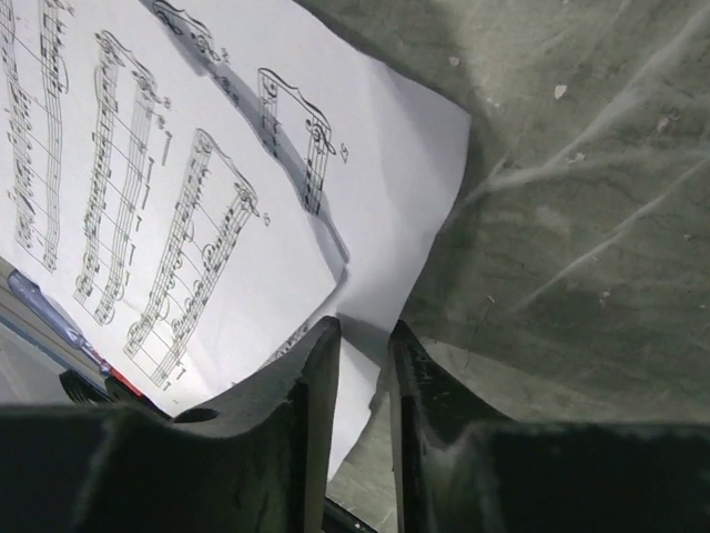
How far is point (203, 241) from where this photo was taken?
177 millimetres

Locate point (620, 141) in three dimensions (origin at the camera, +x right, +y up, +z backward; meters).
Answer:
(0.053, 0.025, -0.093)

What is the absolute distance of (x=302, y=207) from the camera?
14.3 centimetres

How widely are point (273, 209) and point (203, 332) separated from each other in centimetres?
8.8

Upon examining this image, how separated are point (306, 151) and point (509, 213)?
0.186ft

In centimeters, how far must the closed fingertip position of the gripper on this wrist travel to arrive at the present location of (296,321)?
3.3

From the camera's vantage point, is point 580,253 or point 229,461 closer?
point 229,461

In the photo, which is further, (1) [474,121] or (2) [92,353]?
(2) [92,353]

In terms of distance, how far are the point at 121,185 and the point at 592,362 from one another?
174 mm

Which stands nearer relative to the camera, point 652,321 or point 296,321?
point 652,321

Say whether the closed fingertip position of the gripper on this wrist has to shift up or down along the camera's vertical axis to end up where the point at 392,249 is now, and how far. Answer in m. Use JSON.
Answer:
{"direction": "up", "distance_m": 0.023}

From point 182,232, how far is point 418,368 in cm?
11.7

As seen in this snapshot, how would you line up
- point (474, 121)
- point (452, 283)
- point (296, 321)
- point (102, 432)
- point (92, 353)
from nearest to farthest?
1. point (102, 432)
2. point (474, 121)
3. point (452, 283)
4. point (296, 321)
5. point (92, 353)

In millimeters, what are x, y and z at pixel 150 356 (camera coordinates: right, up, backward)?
(-105, -46, -251)

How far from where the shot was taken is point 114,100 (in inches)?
6.42

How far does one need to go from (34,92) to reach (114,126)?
4.2 centimetres

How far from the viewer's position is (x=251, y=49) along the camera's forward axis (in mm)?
125

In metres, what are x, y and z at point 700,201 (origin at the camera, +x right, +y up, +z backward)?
(0.069, 0.013, -0.091)

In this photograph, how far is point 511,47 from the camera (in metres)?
0.09

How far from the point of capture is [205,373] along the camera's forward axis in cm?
23.1

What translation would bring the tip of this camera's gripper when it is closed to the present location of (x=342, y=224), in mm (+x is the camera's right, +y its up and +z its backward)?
(-7, 30, 10)

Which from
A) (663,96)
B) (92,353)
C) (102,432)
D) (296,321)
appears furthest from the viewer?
(92,353)

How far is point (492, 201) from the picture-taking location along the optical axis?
0.378ft

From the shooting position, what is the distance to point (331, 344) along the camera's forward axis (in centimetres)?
11.5

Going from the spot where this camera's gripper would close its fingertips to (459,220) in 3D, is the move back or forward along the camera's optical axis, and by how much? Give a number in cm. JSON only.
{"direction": "back", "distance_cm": 2.6}

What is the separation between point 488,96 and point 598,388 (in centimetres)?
8.5

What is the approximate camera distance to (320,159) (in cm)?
13.1
